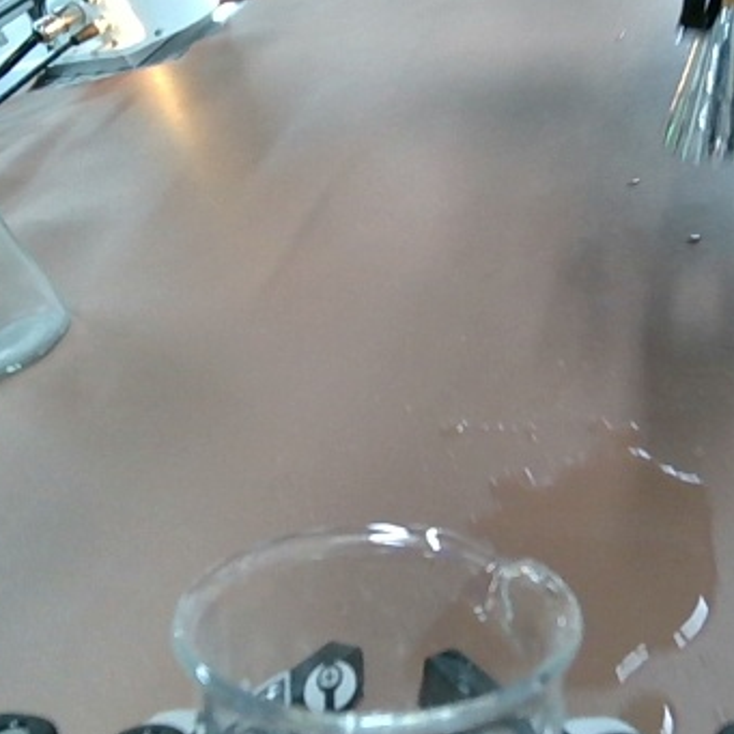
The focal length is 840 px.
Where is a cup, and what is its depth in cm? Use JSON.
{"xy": [379, 668], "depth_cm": 14.9}
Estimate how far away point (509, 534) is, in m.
0.316
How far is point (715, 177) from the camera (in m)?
0.457
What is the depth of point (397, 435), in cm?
37.4
